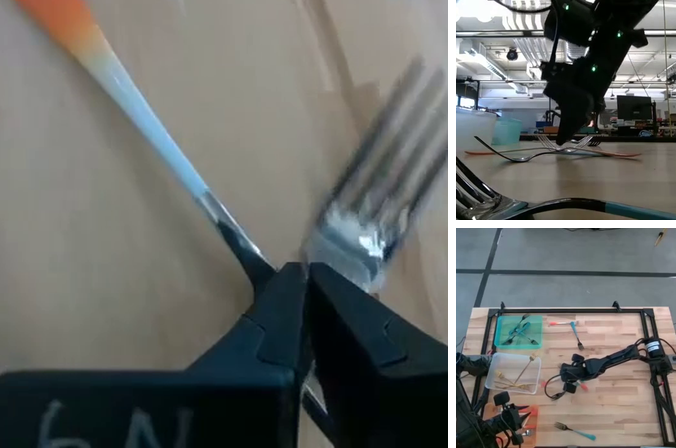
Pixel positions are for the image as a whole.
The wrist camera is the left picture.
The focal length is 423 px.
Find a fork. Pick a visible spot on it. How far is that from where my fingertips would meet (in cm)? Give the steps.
Where the fingertips would meet: at (314, 283), depth ~ 10.9 cm
Fork: at (399, 145), depth ~ 13.1 cm
Forward = object depth - fingertip depth = 13.1 - 10.9 = 2.2 cm
Right of the fingertips ~ 2.9 cm
Down from the fingertips ~ -3.9 cm
Total distance = sqrt(forward**2 + right**2 + down**2) = sqrt(2.2**2 + 2.9**2 + (-3.9)**2) = 5.3 cm
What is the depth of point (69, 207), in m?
0.116
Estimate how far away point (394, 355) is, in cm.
6.2
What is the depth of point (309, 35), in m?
0.134
